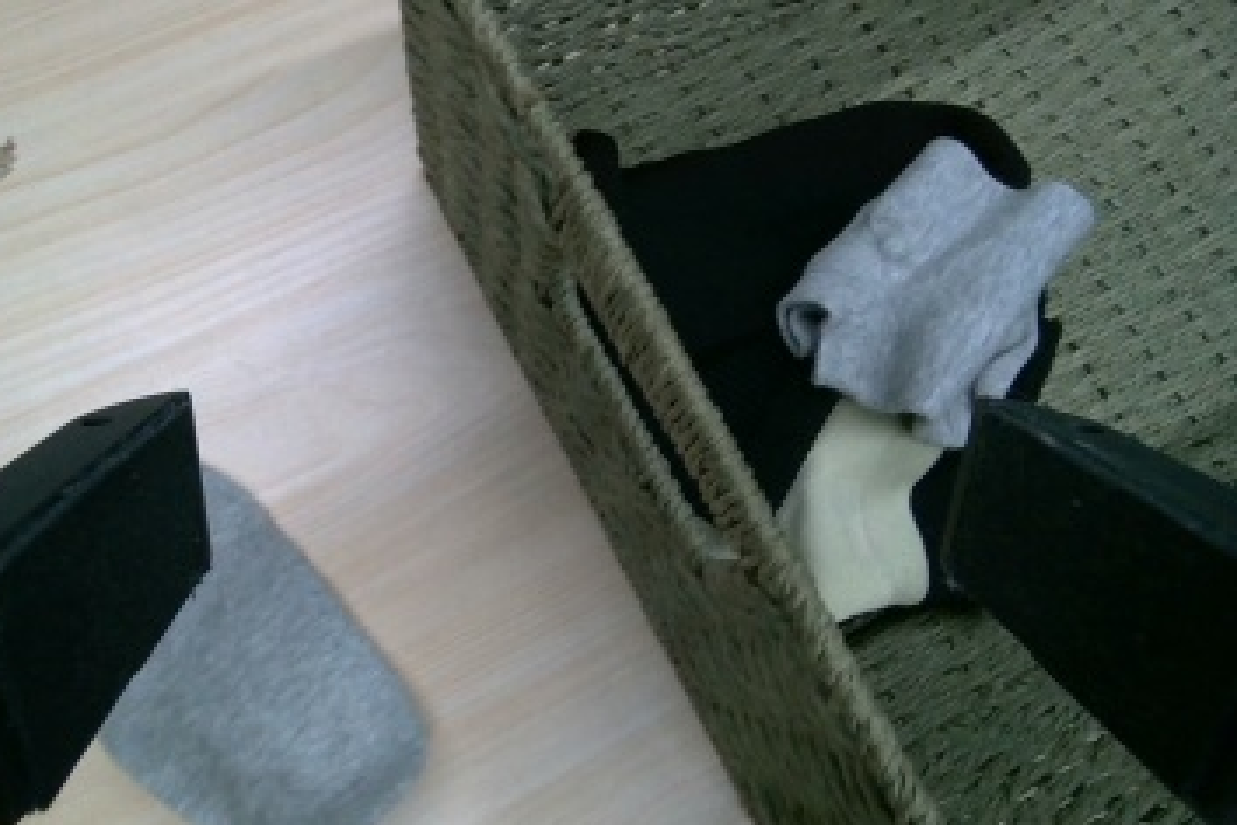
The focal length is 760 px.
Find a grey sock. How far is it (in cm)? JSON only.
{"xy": [263, 728], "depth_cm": 23.5}
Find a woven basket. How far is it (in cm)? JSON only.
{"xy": [980, 767], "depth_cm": 23.5}
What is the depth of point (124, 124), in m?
0.28
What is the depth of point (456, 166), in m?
0.23
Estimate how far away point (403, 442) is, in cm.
25.8
